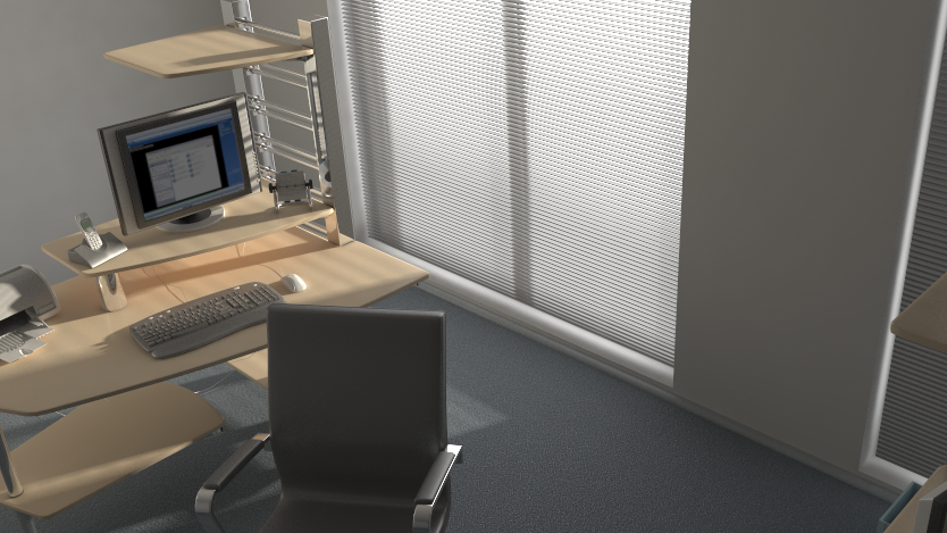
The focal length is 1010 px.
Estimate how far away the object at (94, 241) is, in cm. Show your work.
Edge pixels: (76, 215), (123, 252)
Actual span ≈ 19.8 cm
Span in the image = √((123 - 76)² + (252 - 215)²) = 60 px
Distance = focal length × actual span / span in the image = 1010 × 19.8 / 60 = 333.3 cm
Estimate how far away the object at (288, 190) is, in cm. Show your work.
Edge pixels: (269, 187), (312, 187)
Actual span ≈ 15.7 cm
Span in the image = 312 - 269 = 43 px
Distance = focal length × actual span / span in the image = 1010 × 15.7 / 43 = 368.8 cm
